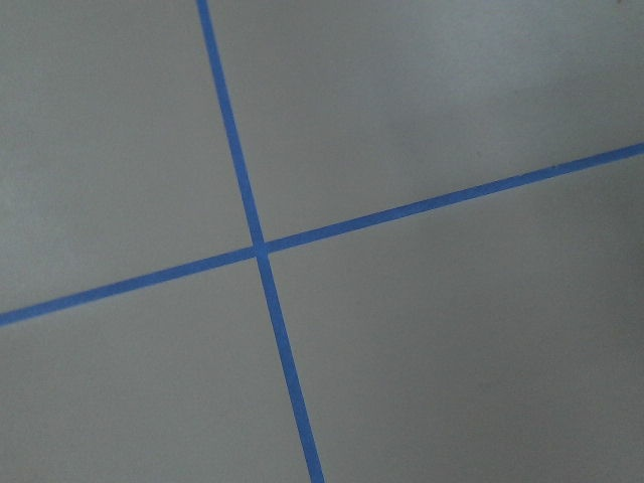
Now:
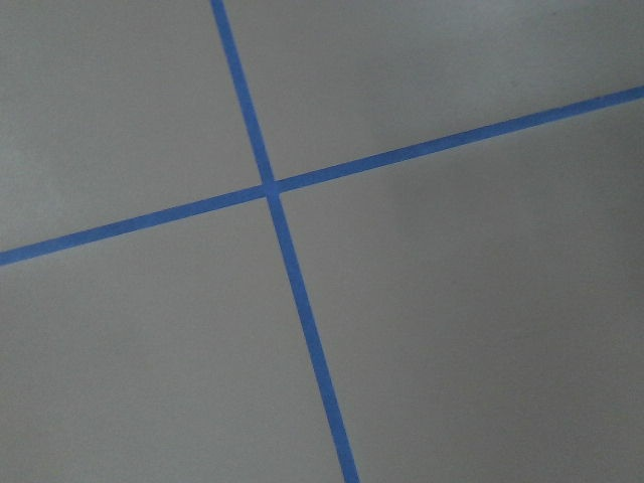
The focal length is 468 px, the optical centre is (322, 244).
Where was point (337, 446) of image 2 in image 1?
out of view
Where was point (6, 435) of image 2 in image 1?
out of view
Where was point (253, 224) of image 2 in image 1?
[244, 282]
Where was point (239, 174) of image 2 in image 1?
[233, 237]
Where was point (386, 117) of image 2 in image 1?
[364, 185]
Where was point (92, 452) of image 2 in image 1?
out of view
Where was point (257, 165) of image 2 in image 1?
[248, 229]
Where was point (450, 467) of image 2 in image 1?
out of view
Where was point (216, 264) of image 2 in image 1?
[211, 318]
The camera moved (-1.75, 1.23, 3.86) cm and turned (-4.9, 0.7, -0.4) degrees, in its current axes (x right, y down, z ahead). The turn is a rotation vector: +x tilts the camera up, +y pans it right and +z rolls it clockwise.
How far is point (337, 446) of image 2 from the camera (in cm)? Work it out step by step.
Match in image 1: out of view, so can't triangulate
Depth ≈ 32.3 cm
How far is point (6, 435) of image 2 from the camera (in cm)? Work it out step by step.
Match in image 1: out of view, so can't triangulate
Depth ≈ 32.0 cm
